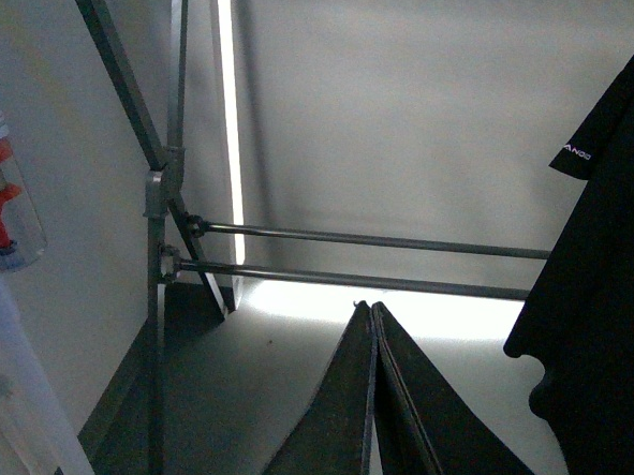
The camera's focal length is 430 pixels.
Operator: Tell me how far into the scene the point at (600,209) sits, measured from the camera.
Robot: 65.5 cm
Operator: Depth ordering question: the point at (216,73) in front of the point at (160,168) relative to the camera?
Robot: no
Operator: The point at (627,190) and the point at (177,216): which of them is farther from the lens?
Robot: the point at (177,216)
